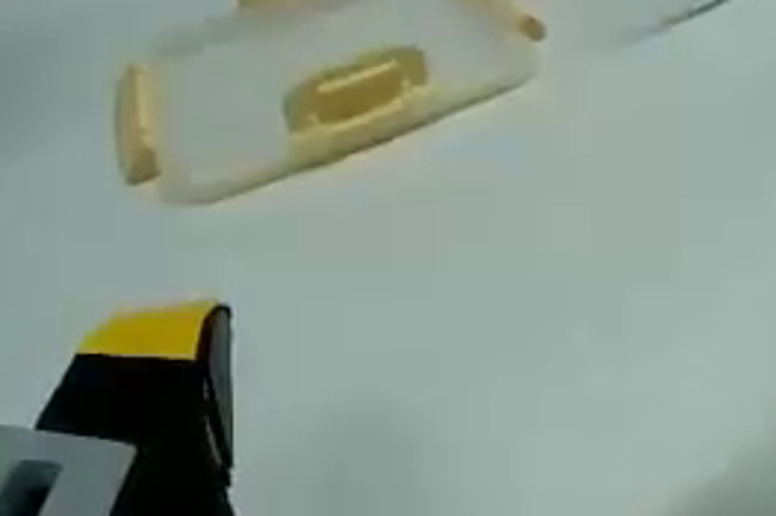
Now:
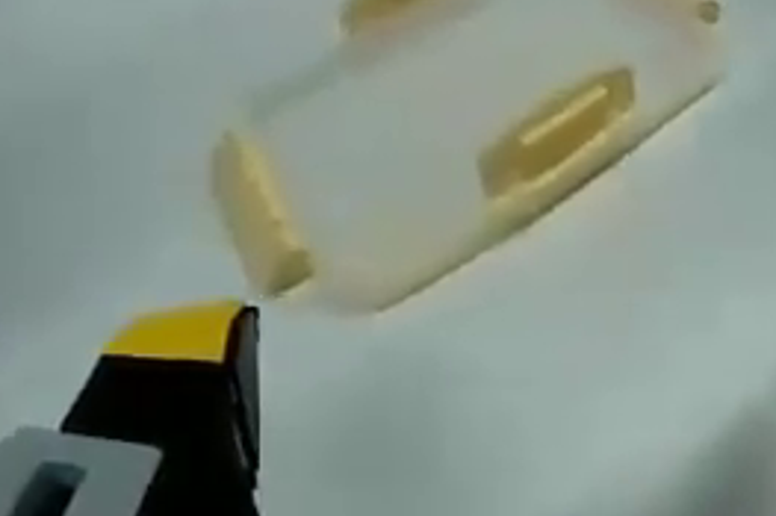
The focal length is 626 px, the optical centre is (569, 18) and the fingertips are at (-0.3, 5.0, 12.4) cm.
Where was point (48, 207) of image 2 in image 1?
out of view
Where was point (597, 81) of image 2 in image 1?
[391, 54]
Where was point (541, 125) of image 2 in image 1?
[336, 80]
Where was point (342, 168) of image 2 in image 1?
[204, 102]
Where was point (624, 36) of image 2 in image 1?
[453, 37]
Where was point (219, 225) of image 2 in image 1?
[110, 133]
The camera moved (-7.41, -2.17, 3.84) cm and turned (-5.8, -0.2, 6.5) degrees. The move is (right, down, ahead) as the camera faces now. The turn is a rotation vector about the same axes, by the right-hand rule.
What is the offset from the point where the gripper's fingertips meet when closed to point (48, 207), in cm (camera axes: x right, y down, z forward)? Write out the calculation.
Same point in image 1: out of view, so can't triangulate
Estimated depth ≈ 18.5 cm
Right of the camera ≈ -21.9 cm
Down from the camera ≈ 8.0 cm
From the fingertips = (right, down, depth) - fingertips = (-21.9, 8.0, 18.5) - (-0.3, 5.0, 12.4) = (-21.6, 3.0, 6.1) cm
Between the fingers? no
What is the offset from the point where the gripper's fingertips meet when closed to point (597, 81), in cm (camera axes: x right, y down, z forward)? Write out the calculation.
Same point in image 1: (391, 54)
Lens distortion: small
With the camera's turn undone = (391, 54) rotated by (5.8, 0.2, -6.5) degrees = (395, 10)
Shift in x = 395 - 597 = -202 px
Pixels from centre = 395 - 569 = -174 px
Depth = (focal length · move right - pixels from centre · move ahead) / shift = (626 · (-7.41) - (-174) · 3.84) / (-202) = (-4638.66 - (-668.16)) / (-202) = -3970.5 / (-202) = 19.7 cm
Right of the camera = (x - centre x) · depth / focal length = (597 - 569) · 19.7 / 626 = 0.9 cm
Down from the camera = (y - centre y) · depth / focal length = (81 - 18) · 19.7 / 626 = 2.0 cm
From the fingertips = (right, down, depth) - fingertips = (0.9, 2.0, 19.7) - (-0.3, 5.0, 12.4) = (1.2, -3.0, 7.3) cm
Between the fingers? no
